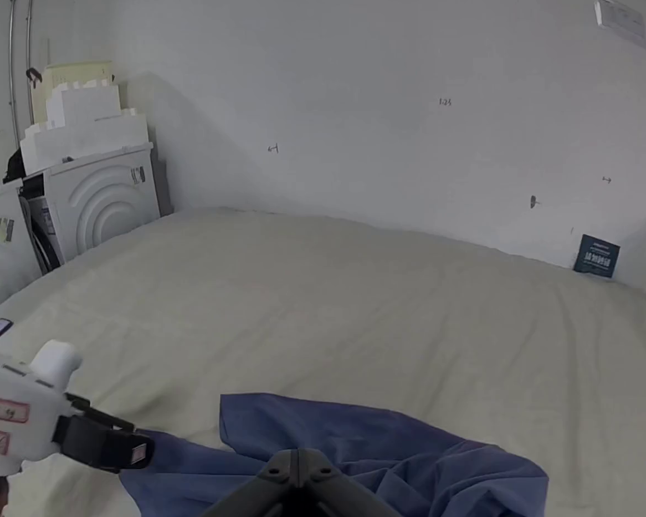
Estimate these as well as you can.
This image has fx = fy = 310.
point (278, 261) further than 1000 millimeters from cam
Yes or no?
no
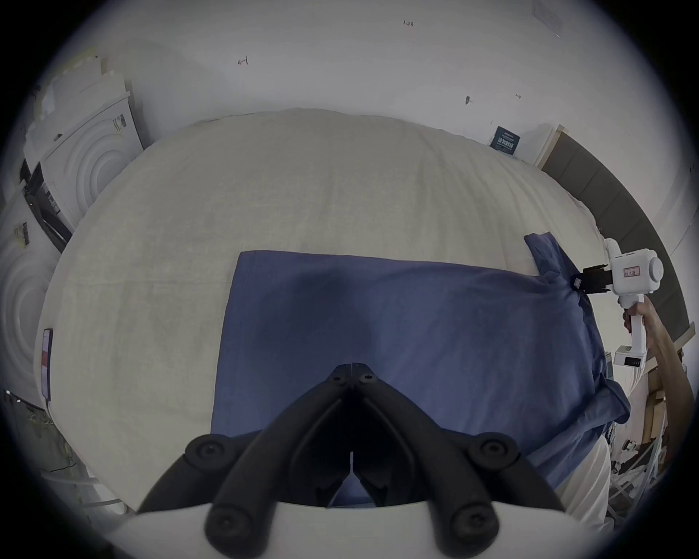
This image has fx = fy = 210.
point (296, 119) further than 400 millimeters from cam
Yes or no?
yes
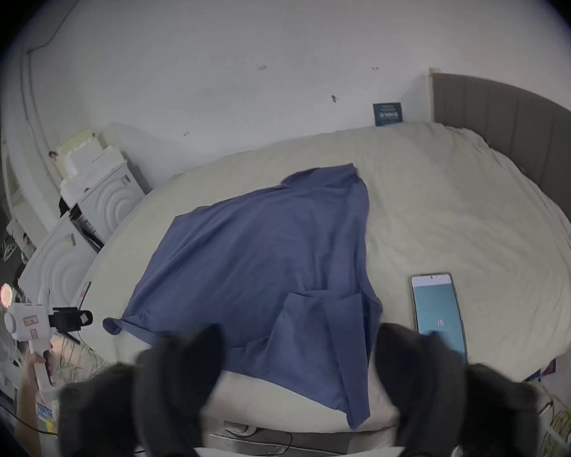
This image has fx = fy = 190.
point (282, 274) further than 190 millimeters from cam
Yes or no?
yes
